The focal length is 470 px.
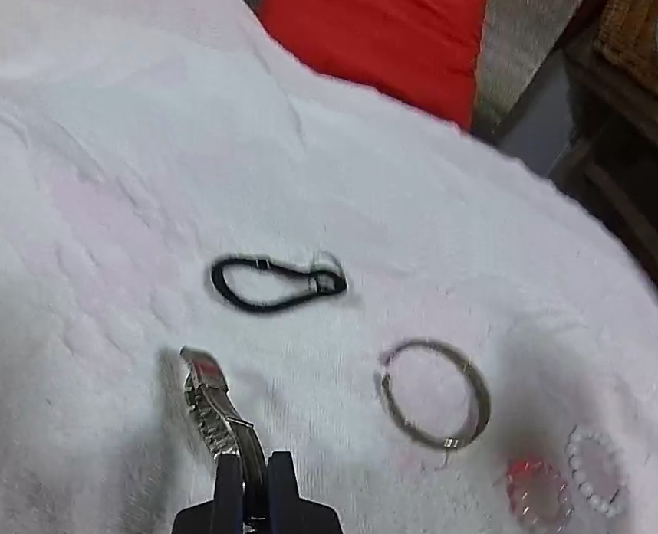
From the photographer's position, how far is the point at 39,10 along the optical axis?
35.8 cm

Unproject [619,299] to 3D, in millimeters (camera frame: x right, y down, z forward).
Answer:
(349, 22, 485)

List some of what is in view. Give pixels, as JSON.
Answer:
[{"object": "bangle", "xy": [434, 394]}, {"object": "metal watch band", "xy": [210, 398]}]

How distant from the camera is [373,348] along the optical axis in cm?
23.6

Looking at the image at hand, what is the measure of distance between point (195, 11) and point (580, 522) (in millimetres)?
547

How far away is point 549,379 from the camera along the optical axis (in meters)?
0.28

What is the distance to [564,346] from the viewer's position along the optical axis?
322mm

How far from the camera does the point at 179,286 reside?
21.2 cm

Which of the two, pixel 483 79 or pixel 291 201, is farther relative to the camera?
pixel 483 79

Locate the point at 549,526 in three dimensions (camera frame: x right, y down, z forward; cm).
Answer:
(12.3, 12.7, 20.1)

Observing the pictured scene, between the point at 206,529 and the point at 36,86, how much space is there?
15.33 inches

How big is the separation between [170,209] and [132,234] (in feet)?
0.11

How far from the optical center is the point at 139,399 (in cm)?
16.3

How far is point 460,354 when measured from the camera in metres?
0.26

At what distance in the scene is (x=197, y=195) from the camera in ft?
0.88

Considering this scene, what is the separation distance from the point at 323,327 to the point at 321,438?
2.39 inches

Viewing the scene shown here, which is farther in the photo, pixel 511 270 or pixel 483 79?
pixel 483 79
